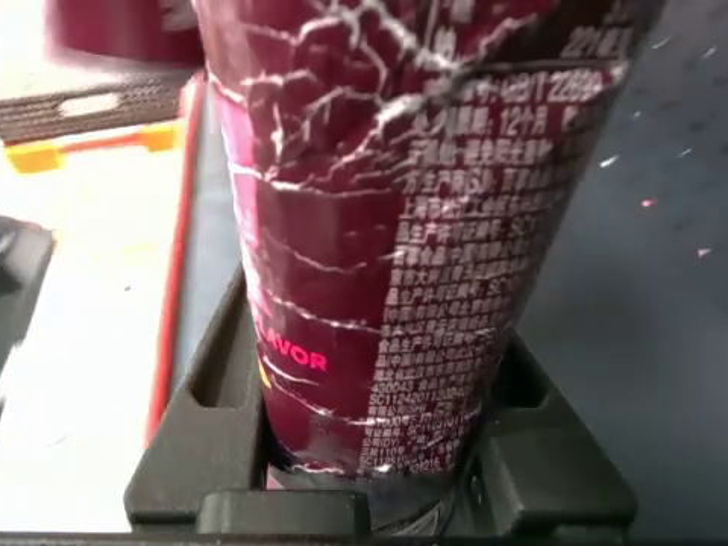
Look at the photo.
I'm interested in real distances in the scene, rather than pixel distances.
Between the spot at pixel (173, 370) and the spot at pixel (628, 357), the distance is 22.3 centimeters.
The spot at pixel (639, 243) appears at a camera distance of 31.2 centimeters.
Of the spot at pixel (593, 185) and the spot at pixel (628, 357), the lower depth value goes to the spot at pixel (628, 357).
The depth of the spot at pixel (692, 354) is 25.9 centimeters.
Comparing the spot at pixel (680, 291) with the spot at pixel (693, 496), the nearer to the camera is the spot at pixel (693, 496).
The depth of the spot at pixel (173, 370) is 23.1 centimeters.
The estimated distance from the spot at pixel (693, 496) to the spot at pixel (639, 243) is 15.2 centimeters.
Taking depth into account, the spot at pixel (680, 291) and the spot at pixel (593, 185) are 9.6 centimeters apart.
